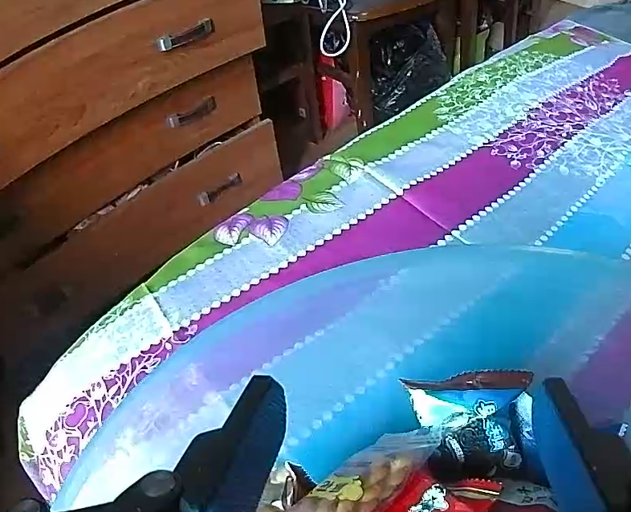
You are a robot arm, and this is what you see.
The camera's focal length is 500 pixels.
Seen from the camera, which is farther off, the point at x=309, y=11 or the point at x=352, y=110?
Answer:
The point at x=352, y=110
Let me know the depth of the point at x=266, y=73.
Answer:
1.223 metres
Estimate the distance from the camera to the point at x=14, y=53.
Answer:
0.666 metres
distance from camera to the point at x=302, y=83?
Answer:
1.359 metres
